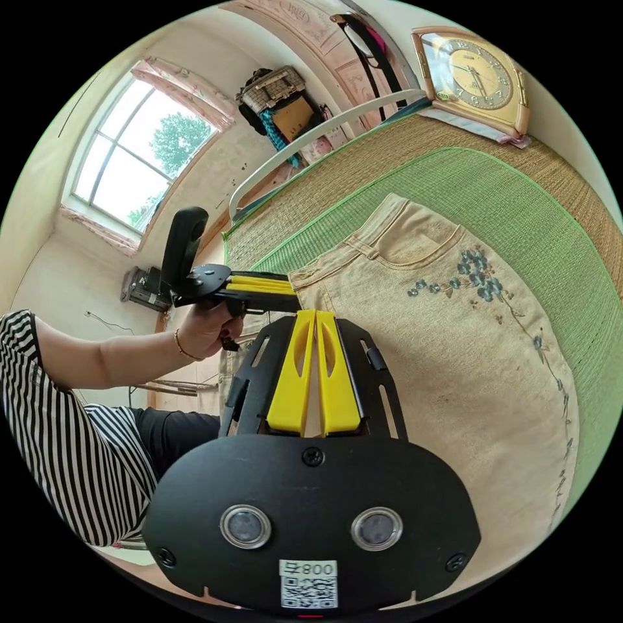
Depth estimate for the pants located at column 454, row 337, please.
11.2 cm
Estimate how far from the lens pixel column 236, row 198 is.
37.9 cm
Which one is more distant from the lens: pixel column 364, row 250 or pixel column 420, row 256?
pixel column 364, row 250
Quick one: pixel column 176, row 242 nearer the lens than pixel column 188, row 422? (Y/N)
Y
Please report the distance between the lens and pixel column 324, row 168.
30.4 cm
Work out how far pixel column 343, row 282 is from the camera's viewpoint.
17.9 cm
I'd like to know the distance between the pants located at column 454, row 337 and pixel column 420, row 256.
7.6 cm
